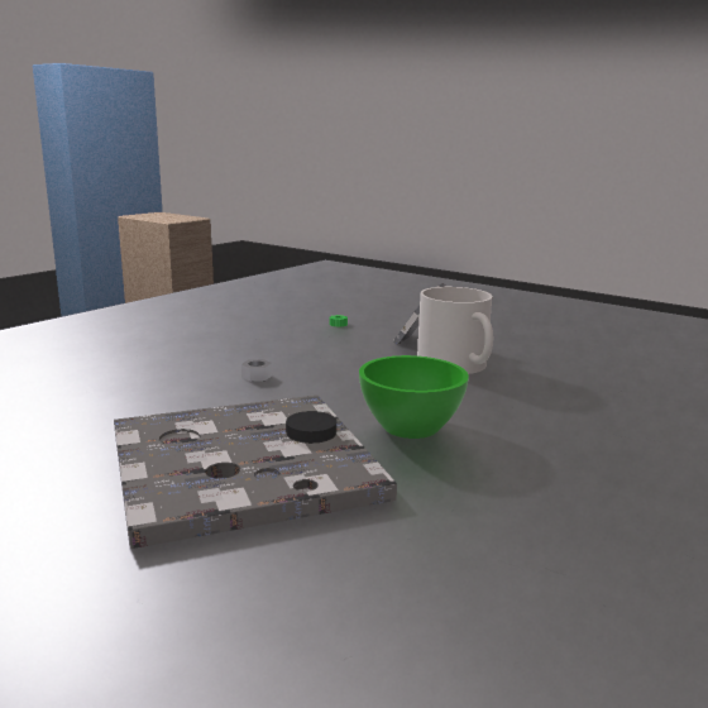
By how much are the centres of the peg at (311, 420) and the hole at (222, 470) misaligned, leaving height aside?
105 mm

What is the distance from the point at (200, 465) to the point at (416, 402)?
203 mm

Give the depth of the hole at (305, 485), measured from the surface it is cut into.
9 mm

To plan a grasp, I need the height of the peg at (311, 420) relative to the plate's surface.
12 mm

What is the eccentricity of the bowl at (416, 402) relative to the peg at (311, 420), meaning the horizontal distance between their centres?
112 mm

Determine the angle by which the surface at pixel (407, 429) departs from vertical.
34 deg

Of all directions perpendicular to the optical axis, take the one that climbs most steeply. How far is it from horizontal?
72 deg

